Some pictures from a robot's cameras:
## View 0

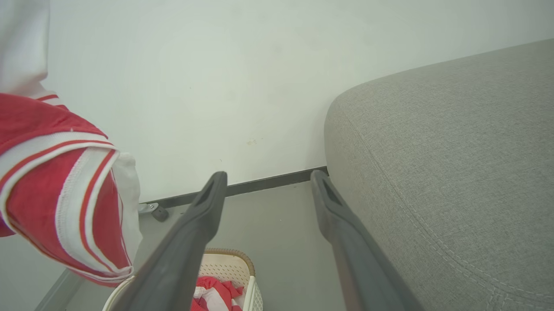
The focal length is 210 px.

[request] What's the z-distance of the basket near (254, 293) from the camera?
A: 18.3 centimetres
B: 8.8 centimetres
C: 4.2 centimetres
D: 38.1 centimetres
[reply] D
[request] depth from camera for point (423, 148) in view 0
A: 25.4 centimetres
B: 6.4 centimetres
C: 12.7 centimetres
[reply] A
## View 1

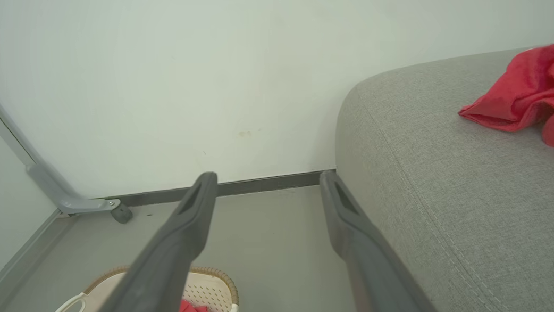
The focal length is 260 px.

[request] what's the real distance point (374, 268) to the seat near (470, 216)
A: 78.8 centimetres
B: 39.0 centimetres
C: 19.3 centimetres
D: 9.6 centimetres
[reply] C
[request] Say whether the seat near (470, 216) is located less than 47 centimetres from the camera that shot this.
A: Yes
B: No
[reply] A
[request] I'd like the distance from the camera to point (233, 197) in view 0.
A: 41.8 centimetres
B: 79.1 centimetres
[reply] B
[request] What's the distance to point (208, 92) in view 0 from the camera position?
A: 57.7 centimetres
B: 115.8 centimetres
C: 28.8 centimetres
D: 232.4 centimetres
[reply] A
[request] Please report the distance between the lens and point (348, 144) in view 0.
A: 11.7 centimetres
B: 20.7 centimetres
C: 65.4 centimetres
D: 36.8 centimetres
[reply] D
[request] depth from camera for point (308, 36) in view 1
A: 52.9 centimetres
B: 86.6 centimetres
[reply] A
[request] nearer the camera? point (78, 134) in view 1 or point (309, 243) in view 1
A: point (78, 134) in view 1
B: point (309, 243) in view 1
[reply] B
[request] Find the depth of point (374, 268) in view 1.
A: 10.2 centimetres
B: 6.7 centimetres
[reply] B
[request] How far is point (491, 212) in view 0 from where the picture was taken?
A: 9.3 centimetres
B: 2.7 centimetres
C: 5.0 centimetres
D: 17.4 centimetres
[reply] D
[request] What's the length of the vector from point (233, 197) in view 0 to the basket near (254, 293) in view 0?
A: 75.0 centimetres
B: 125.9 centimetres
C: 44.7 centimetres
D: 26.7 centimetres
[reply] C
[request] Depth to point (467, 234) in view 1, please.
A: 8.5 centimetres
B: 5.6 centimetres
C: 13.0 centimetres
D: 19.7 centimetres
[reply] D
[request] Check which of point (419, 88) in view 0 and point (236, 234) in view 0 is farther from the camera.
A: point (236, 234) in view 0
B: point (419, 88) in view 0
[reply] A
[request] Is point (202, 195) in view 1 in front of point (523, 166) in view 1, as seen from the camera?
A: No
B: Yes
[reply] B
